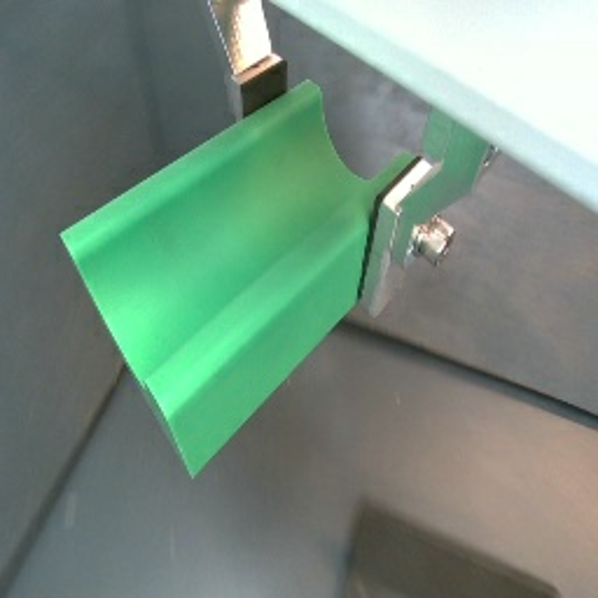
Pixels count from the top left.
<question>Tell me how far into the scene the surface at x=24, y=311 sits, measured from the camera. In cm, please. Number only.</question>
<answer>25.4</answer>
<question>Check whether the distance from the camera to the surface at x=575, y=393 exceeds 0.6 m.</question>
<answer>No.</answer>
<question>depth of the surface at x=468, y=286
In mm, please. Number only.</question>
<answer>306</answer>
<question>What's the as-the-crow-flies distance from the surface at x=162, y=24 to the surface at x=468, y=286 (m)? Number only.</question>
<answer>0.327</answer>
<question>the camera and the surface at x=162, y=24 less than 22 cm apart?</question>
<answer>No.</answer>
